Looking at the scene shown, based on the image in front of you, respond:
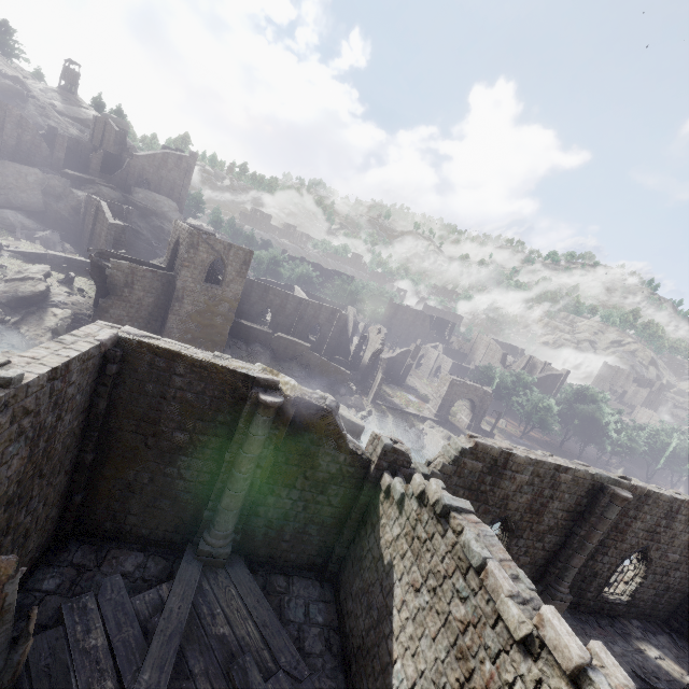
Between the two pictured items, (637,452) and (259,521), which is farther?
(637,452)

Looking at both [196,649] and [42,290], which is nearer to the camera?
[196,649]

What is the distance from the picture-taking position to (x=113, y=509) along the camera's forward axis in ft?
35.3

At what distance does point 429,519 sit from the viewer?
8.75 meters

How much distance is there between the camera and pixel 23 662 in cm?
653

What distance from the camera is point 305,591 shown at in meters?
11.9

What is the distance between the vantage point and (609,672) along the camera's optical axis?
476cm

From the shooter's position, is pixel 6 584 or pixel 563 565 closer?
pixel 6 584

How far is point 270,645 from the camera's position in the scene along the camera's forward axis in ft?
31.7

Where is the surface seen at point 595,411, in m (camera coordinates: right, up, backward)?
(43.26, -11.58, -59.28)

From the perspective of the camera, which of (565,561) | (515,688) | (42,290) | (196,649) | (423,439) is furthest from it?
(423,439)

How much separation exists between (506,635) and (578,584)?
1424cm

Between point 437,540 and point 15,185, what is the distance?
210 ft

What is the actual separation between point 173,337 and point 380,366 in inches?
939

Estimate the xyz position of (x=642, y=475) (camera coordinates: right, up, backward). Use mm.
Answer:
(64211, -28216, -74312)

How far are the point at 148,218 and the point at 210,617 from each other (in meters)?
63.2

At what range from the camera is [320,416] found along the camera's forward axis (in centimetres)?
1117

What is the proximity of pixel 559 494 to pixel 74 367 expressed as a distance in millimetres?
17030

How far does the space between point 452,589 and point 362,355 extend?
1658 inches

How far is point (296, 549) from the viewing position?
1230cm

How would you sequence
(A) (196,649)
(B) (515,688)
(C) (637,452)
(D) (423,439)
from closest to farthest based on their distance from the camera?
(B) (515,688)
(A) (196,649)
(D) (423,439)
(C) (637,452)

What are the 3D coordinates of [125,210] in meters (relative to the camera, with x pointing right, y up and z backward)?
(-31.60, 19.33, -49.69)

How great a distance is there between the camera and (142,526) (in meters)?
11.1
